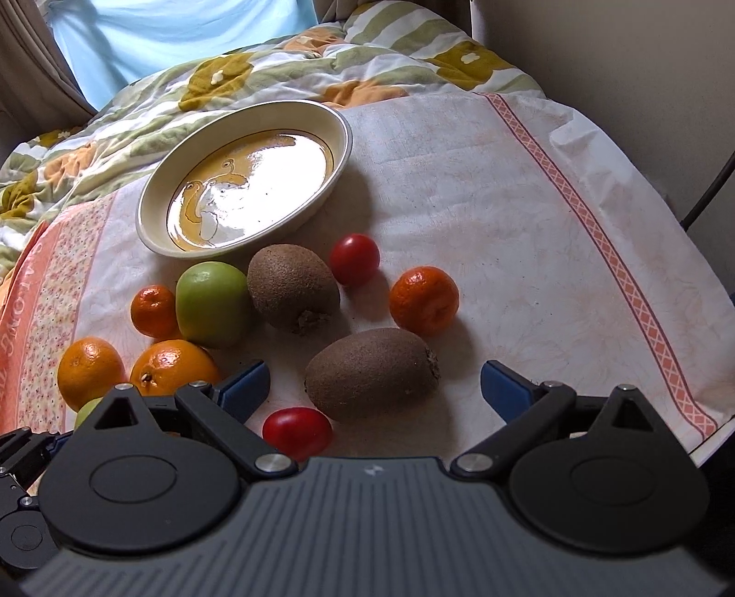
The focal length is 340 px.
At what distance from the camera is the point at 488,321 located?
20.0 cm

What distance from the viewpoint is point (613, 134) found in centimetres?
64.9

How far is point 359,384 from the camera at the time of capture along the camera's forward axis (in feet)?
0.508

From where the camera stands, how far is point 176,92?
811 mm

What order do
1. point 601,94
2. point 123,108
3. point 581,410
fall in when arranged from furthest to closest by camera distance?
point 123,108 → point 601,94 → point 581,410

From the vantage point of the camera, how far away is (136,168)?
679mm

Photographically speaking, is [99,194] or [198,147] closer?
[198,147]

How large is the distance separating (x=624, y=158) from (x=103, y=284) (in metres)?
0.466

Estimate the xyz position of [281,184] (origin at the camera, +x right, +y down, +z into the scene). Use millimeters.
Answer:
(-77, -84, 274)

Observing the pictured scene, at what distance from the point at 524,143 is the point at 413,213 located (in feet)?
0.477

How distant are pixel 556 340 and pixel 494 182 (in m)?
0.139

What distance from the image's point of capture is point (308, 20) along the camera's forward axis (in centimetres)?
111.4

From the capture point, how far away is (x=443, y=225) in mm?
241

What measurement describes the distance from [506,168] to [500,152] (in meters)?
0.022

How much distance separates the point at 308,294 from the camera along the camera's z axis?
18.1 centimetres

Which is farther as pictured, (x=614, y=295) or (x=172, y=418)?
(x=614, y=295)

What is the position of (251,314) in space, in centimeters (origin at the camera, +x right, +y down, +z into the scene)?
(-7.2, 1.8, 19.6)

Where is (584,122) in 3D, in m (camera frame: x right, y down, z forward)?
(0.203, -0.156, 0.257)

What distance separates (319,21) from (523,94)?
0.959 metres

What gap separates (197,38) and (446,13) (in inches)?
40.94

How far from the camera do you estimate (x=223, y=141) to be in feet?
1.031

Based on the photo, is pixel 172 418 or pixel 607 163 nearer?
pixel 172 418

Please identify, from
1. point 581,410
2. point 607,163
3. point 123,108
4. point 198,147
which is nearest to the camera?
point 581,410
